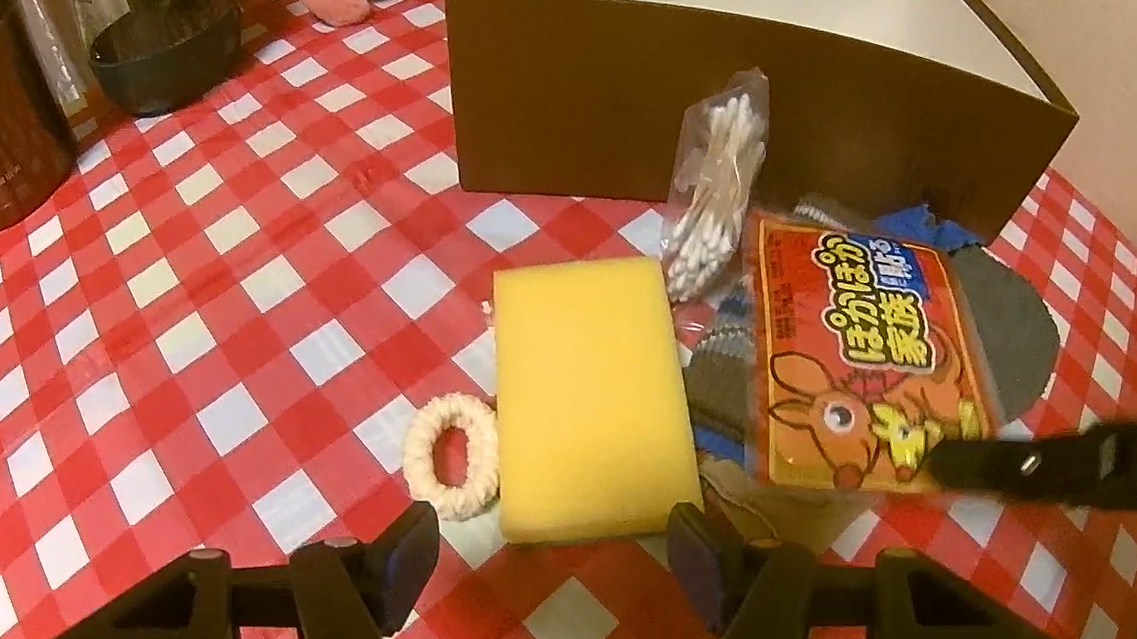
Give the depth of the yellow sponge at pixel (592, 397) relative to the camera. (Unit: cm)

22.3cm

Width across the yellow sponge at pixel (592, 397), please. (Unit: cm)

6.8cm

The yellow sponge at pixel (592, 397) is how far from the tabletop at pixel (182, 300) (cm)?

21.8cm

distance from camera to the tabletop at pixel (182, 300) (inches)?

11.0in

